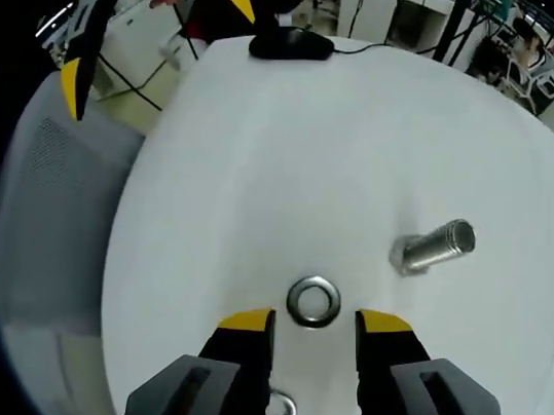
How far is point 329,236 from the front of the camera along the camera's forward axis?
0.144 metres

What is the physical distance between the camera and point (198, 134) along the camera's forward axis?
19.4 centimetres

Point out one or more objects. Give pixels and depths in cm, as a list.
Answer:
- washer [315, 301]: 12.9 cm

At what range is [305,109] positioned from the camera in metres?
0.190

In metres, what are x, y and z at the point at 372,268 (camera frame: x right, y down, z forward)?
(0.063, 0.041, 0.132)

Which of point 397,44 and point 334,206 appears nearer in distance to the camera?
point 334,206

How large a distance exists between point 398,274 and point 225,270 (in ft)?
0.391

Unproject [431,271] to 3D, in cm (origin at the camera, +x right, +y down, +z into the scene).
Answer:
(11.0, 4.6, 12.4)

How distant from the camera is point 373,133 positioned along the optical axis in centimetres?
17.3

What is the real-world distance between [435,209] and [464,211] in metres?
0.034

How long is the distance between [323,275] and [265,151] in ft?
0.350

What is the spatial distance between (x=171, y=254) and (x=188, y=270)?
2.1 cm

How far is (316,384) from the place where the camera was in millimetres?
107

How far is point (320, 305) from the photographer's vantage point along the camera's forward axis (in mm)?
127

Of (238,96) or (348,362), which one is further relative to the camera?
(238,96)

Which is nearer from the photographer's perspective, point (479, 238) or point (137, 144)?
point (479, 238)

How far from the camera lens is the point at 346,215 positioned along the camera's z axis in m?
0.148

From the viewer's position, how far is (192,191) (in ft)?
0.558
